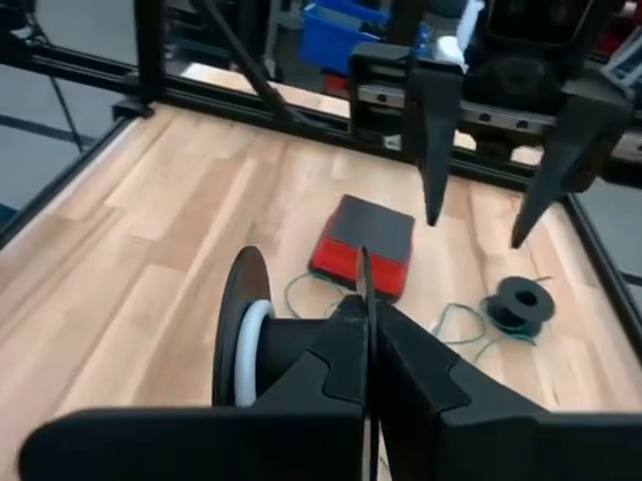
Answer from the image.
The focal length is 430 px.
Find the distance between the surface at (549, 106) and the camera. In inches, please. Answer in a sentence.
Relative to the camera, the surface at (549, 106) sits at a depth of 8.9 inches.
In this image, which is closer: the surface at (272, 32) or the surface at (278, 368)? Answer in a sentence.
Between the surface at (278, 368) and the surface at (272, 32), the nearer to the camera turns out to be the surface at (278, 368).
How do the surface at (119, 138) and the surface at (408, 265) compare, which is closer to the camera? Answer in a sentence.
When the surface at (119, 138) and the surface at (408, 265) are compared by distance to the camera, the closer is the surface at (408, 265).
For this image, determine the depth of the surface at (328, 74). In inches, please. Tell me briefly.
The surface at (328, 74) sits 82.3 inches from the camera.
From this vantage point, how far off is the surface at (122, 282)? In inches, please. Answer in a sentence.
The camera sees the surface at (122, 282) at a depth of 17.5 inches.
